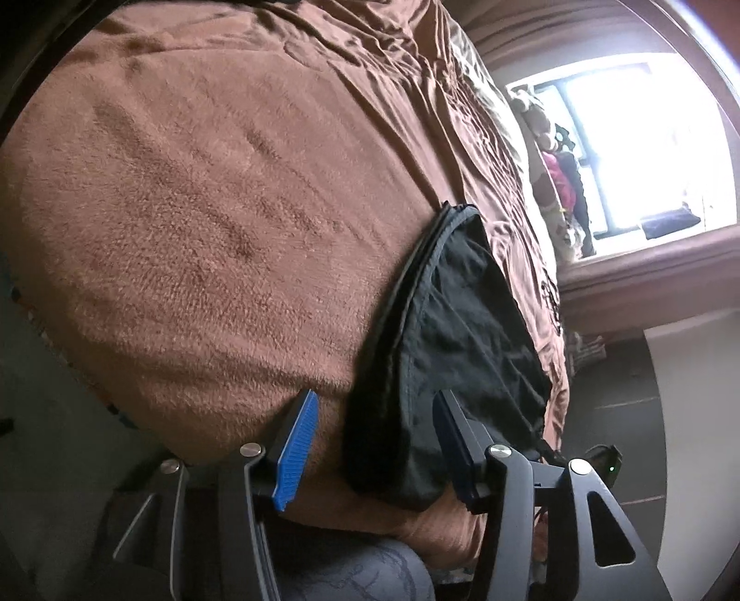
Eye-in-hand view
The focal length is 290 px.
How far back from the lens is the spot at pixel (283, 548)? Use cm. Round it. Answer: Roughly 8 centimetres from the viewpoint.
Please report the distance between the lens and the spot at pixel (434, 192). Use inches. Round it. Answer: The spot at pixel (434, 192) sits about 10 inches away.
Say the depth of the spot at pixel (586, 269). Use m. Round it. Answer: About 1.41 metres from the camera.
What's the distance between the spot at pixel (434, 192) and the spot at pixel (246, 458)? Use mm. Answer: roughly 259 millimetres
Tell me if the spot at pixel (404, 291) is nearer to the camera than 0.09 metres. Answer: nope
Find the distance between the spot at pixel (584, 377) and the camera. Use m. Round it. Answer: The spot at pixel (584, 377) sits about 1.63 metres away.
